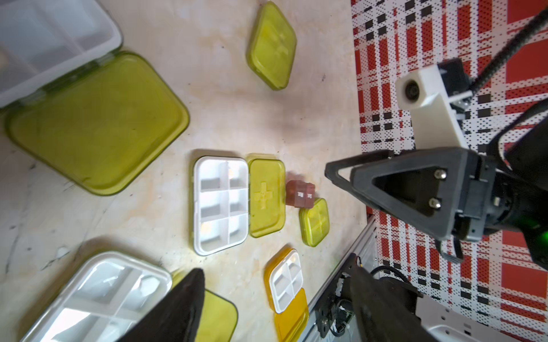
sideways alignment to the green lid at pixel [103, 125] - 0.132 m to the left.
sideways alignment to the brown pillbox - 0.038 m to the right.
end effector approach offset of the green lid at pixel [103, 125] - 0.084 m.
TCP to the brown pillbox along tool axis - 0.194 m.
Wrist camera up/down from the gripper axis toward the green lid at pixel [103, 125] - Up.
